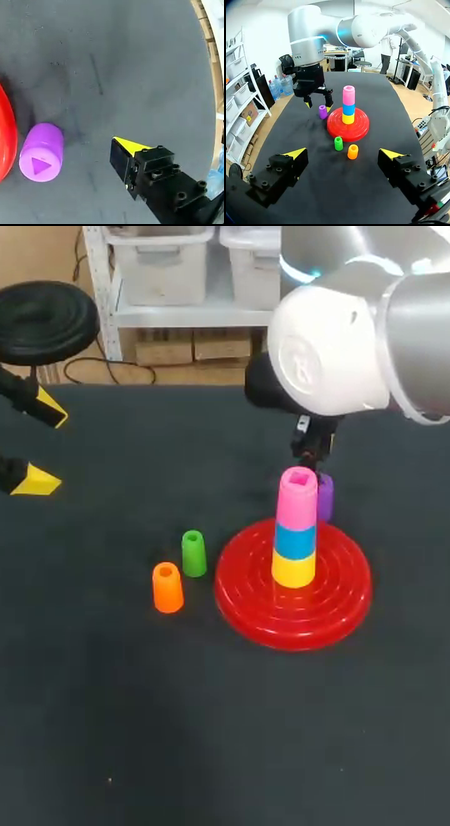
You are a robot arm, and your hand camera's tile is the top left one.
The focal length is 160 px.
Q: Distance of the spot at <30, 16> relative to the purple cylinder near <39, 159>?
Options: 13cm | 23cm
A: 13cm
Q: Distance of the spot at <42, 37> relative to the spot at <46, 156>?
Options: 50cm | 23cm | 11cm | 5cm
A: 11cm
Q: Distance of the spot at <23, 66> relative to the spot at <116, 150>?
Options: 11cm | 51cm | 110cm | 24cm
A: 11cm
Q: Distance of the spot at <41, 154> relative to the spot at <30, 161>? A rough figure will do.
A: 1cm.
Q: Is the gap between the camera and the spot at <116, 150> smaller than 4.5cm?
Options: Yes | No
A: No
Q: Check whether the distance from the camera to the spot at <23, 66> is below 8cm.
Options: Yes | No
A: No
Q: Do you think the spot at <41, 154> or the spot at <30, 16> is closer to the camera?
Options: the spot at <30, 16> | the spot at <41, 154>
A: the spot at <41, 154>
